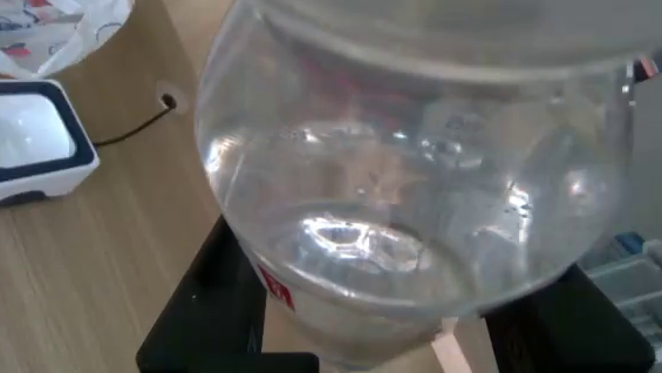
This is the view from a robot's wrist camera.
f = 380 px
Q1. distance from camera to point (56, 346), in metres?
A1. 0.322 m

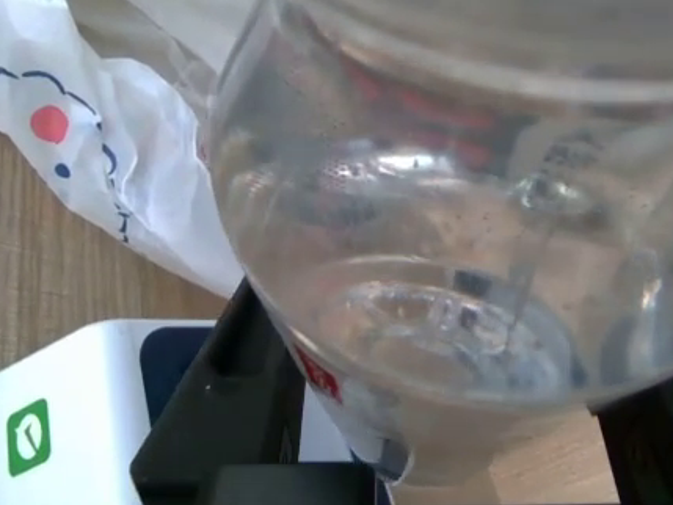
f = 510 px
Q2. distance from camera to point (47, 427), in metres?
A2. 0.153 m

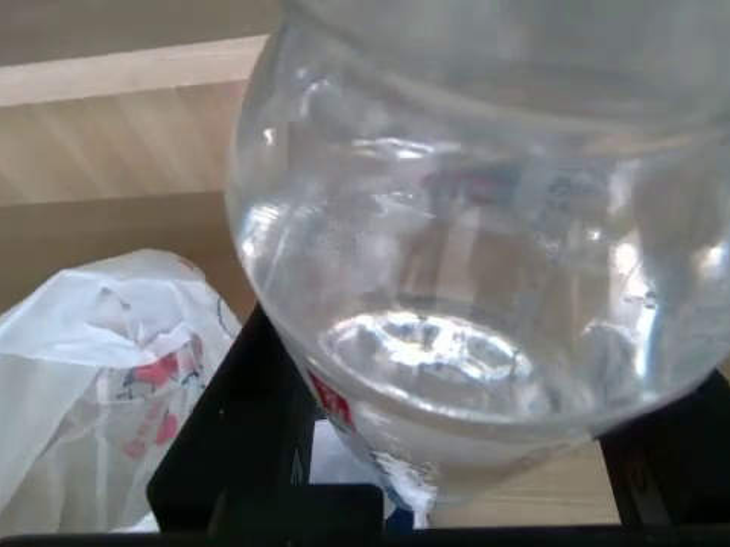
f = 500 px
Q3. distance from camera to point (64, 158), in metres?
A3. 0.615 m

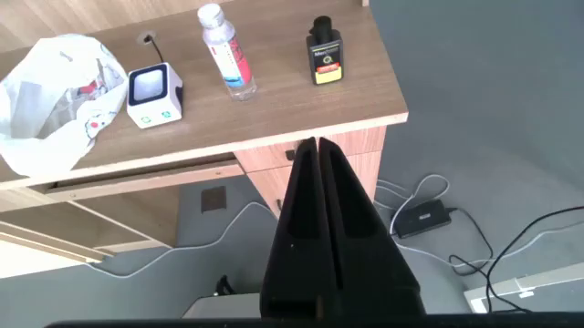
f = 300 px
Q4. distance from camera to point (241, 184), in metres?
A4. 1.348 m

